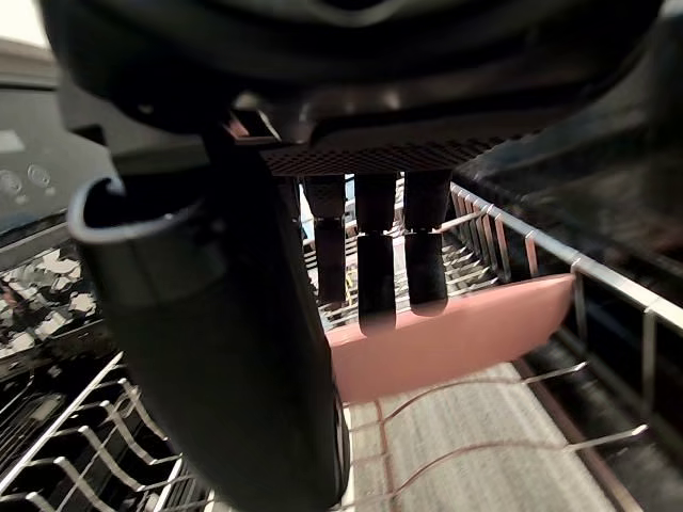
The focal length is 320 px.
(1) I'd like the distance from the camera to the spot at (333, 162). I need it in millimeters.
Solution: around 79 millimeters
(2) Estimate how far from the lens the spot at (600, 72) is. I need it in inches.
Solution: around 1.9 inches
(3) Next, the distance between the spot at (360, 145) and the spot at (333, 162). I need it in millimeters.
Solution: around 12 millimeters
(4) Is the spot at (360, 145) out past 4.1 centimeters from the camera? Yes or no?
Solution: yes
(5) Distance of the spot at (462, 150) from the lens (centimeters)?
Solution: around 7.5 centimeters
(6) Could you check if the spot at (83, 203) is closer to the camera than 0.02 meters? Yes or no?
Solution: no
